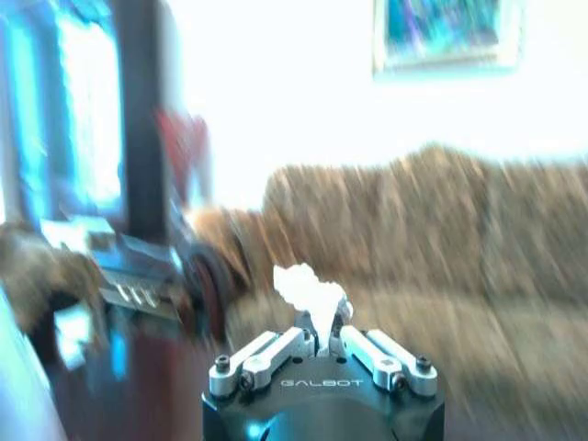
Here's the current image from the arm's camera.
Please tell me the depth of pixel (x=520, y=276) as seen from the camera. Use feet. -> approximately 4.1 feet
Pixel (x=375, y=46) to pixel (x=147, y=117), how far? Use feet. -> approximately 5.9 feet
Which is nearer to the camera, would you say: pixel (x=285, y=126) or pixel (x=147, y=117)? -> pixel (x=285, y=126)
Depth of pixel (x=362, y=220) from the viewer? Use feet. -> approximately 5.2 feet
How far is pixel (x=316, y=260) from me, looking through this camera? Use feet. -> approximately 5.3 feet
